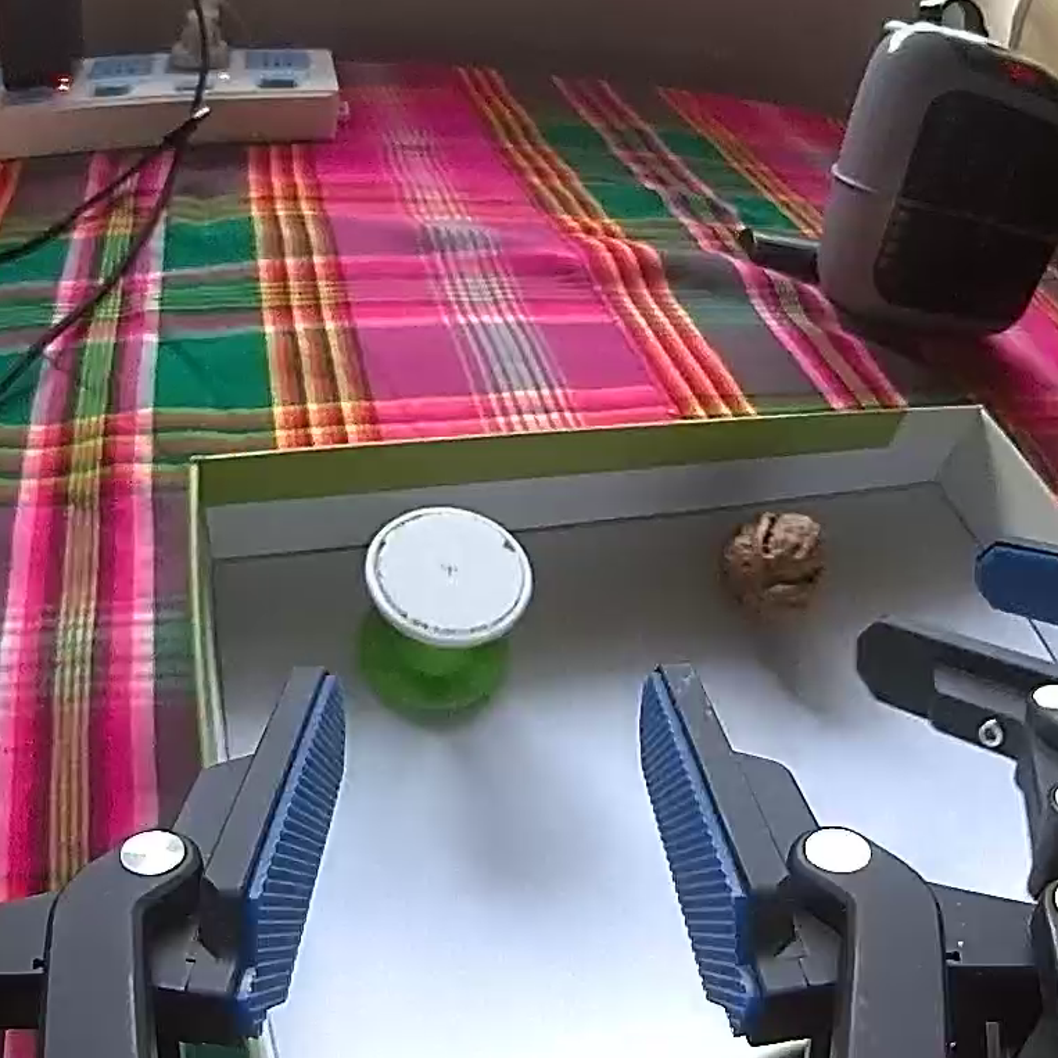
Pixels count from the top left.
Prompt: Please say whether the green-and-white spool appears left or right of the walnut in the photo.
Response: left

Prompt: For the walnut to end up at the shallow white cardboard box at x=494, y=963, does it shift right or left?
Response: left

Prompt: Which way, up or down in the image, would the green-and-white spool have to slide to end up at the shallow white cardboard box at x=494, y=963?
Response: down

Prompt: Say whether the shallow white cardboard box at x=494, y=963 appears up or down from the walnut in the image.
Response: down

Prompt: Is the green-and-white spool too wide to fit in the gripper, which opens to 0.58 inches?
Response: yes

